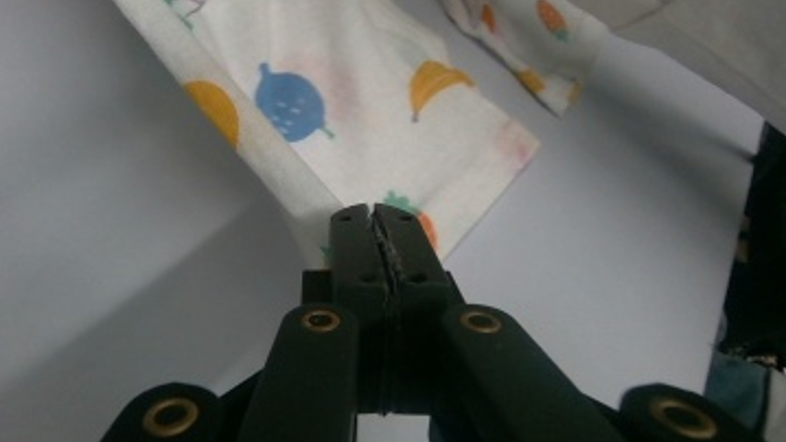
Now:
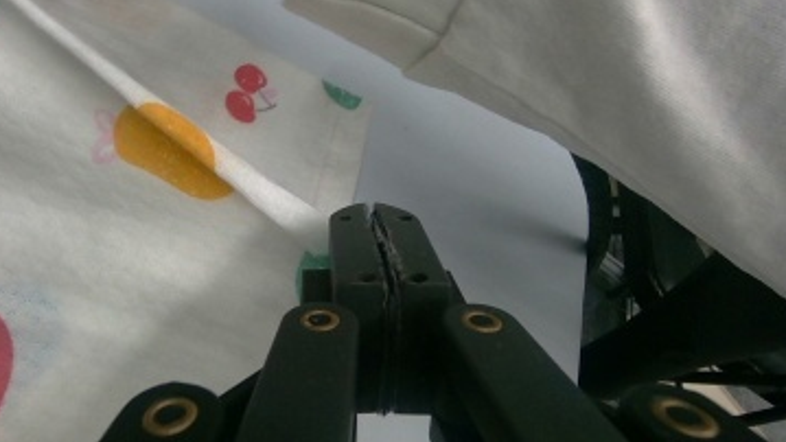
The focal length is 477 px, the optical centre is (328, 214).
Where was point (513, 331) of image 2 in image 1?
on the gripper
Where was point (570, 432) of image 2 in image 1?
on the gripper
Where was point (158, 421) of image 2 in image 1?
on the gripper
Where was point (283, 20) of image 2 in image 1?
out of view
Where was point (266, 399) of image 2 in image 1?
on the gripper
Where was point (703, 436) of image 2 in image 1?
on the gripper
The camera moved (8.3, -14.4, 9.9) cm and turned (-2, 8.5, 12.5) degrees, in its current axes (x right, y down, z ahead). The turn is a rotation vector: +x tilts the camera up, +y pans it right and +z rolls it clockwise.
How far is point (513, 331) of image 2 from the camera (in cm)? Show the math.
Same point in image 1: it moves with the camera, so can't triangulate
Estimated depth ≈ 7.0 cm
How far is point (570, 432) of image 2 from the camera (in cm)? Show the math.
Same point in image 1: it moves with the camera, so can't triangulate
Estimated depth ≈ 5.1 cm
